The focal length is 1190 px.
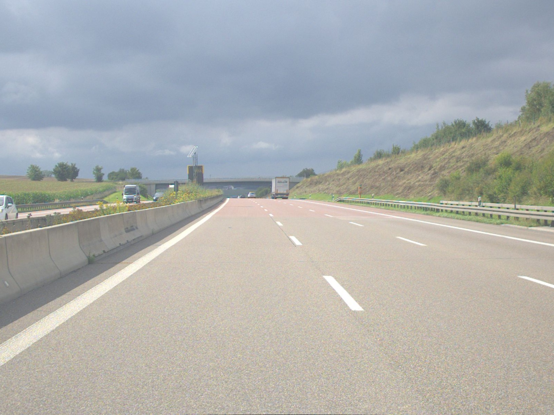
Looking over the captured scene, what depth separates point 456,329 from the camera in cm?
1328

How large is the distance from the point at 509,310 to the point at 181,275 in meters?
7.10

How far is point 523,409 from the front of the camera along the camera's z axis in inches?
332

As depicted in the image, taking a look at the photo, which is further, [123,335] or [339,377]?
[123,335]

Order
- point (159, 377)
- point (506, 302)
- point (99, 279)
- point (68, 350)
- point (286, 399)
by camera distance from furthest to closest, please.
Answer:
point (99, 279) → point (506, 302) → point (68, 350) → point (159, 377) → point (286, 399)

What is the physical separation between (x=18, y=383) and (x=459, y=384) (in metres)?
3.48

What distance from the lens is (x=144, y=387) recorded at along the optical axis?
916 centimetres

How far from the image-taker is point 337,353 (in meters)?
11.2

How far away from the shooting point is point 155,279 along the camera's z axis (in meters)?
19.7

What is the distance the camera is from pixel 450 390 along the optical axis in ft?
29.7

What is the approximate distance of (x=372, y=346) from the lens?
1179 cm

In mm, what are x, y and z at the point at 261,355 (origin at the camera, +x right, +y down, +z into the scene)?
(-144, 1355, 10900)

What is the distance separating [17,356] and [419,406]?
4007mm

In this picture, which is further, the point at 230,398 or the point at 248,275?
the point at 248,275

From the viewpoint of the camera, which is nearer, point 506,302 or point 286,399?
point 286,399

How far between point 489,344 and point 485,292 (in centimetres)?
609

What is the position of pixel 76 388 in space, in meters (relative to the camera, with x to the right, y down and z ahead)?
(-1.53, 1.37, 9.05)

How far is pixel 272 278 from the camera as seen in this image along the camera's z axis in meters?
20.3

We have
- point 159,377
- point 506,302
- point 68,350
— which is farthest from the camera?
point 506,302

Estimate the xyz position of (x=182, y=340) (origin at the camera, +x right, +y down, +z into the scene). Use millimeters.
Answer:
(-951, 1334, 12021)

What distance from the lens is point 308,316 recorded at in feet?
47.1

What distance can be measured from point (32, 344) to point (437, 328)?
4.54m

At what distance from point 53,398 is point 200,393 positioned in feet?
3.56
